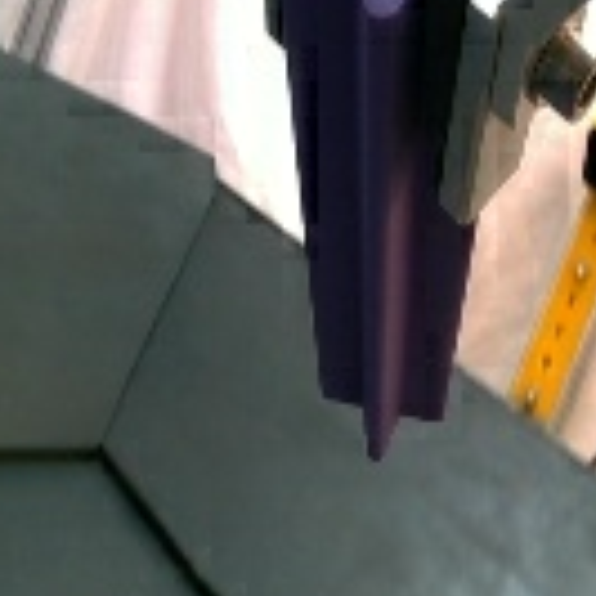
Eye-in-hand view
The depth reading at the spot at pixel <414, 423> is 471 millimetres.
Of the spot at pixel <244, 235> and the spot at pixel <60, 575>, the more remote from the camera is the spot at pixel <244, 235>.
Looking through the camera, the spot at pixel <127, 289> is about 534 millimetres away.
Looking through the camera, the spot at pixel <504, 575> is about 407 millimetres away.
